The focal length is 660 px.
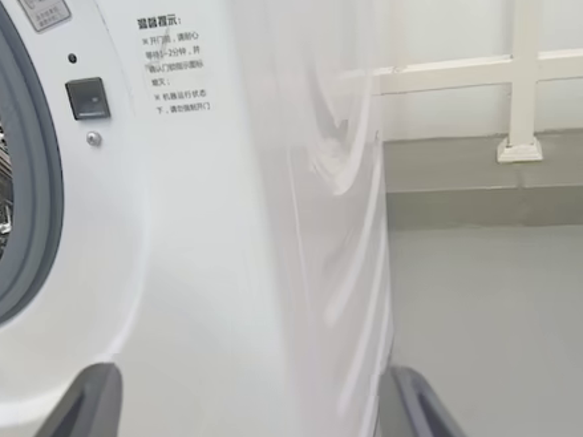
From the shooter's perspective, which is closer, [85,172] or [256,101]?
[256,101]

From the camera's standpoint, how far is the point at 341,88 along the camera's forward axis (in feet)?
1.83

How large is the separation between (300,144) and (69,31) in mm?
149

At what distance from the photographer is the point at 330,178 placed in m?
0.50

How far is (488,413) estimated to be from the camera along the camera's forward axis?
752mm

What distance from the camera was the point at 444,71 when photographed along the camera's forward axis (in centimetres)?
122.6

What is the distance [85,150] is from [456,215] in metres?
0.88

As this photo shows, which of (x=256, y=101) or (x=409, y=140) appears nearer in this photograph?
(x=256, y=101)

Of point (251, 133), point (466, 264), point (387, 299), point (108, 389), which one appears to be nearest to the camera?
point (108, 389)

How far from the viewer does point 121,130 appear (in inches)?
14.64

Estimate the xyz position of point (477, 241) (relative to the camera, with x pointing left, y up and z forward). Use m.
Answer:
(-0.306, -0.041, 1.128)

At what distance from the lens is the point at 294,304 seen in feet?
1.30

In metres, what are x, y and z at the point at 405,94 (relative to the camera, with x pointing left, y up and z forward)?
(-0.211, 0.228, 1.320)

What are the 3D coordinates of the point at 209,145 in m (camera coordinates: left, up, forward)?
(0.043, 0.037, 0.344)

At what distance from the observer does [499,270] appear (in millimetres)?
1029

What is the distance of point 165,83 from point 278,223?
0.10 m

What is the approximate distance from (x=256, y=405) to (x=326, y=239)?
5.45 inches

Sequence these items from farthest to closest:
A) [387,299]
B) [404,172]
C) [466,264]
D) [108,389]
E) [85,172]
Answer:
[404,172], [466,264], [387,299], [85,172], [108,389]

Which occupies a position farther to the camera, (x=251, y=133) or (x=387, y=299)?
(x=387, y=299)

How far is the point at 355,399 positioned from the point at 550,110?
2.986 feet

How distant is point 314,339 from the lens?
1.481ft

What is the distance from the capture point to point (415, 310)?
963mm

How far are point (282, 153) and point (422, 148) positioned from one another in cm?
100.4
